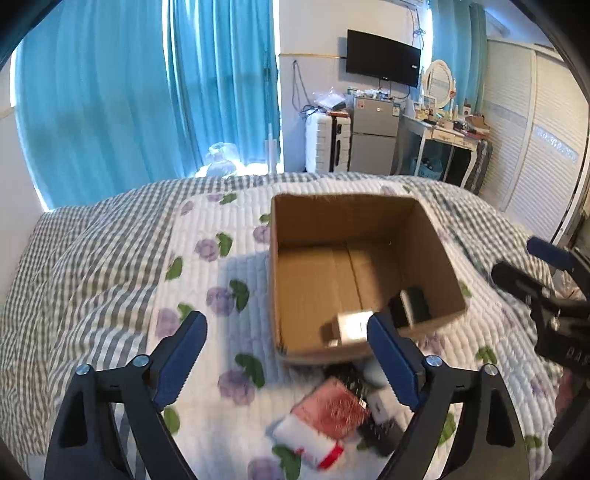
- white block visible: Yes
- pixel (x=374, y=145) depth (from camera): 62.8 in
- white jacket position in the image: Not visible
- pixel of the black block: (x=414, y=302)
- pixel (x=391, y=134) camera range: 60.1 in
